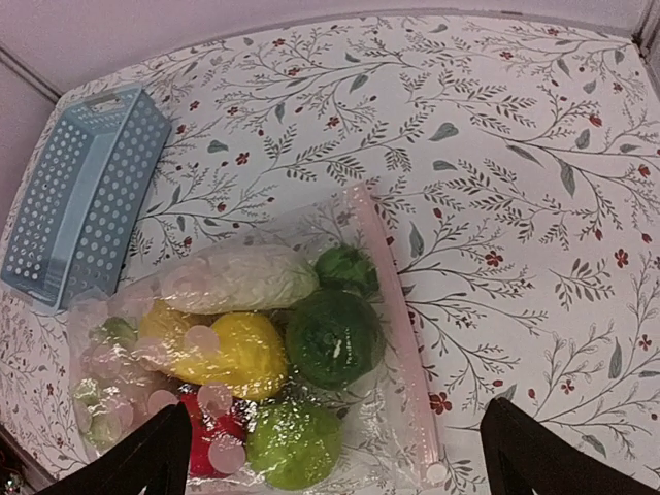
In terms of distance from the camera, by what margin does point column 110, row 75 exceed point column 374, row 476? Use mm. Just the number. 310
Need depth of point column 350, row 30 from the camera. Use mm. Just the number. 405
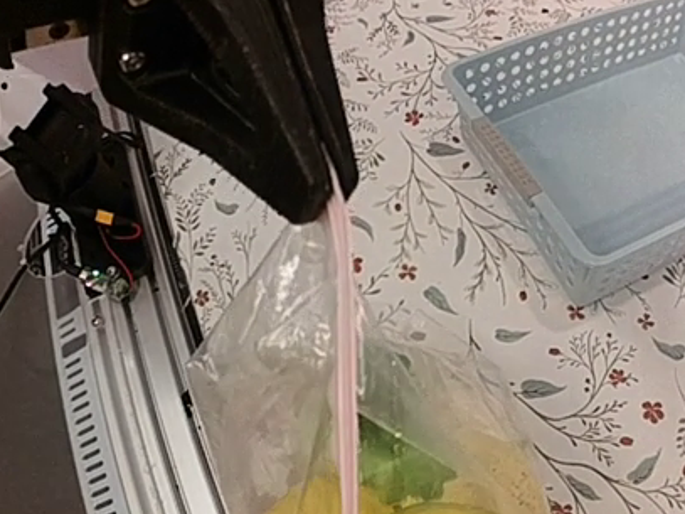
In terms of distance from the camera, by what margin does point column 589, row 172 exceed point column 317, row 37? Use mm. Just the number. 344
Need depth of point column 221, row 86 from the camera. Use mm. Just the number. 138
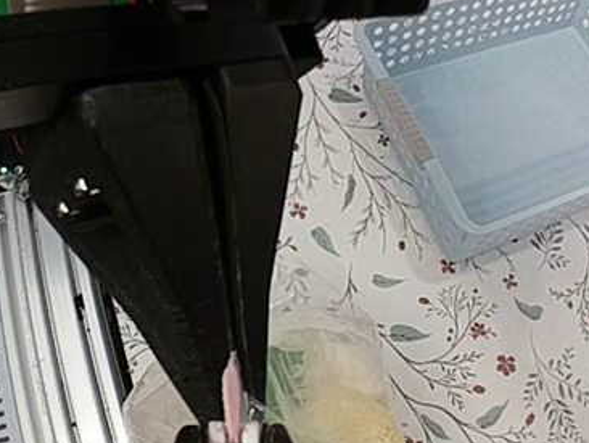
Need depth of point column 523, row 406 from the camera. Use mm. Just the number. 387
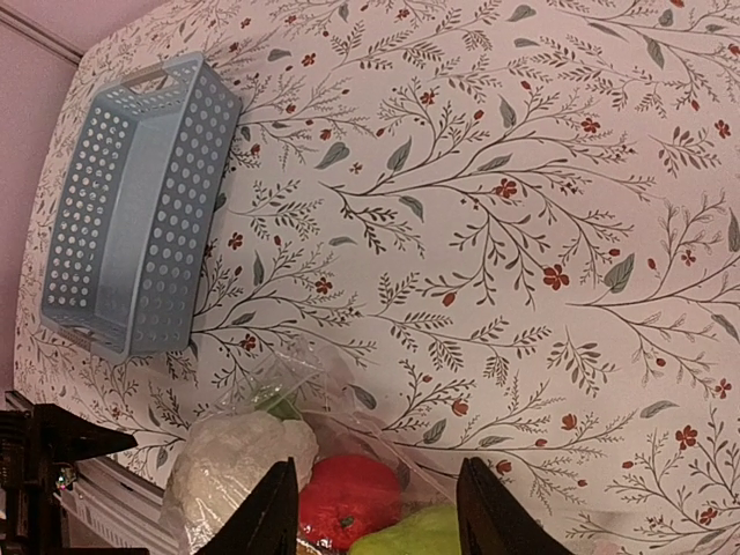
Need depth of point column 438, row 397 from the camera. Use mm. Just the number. 276
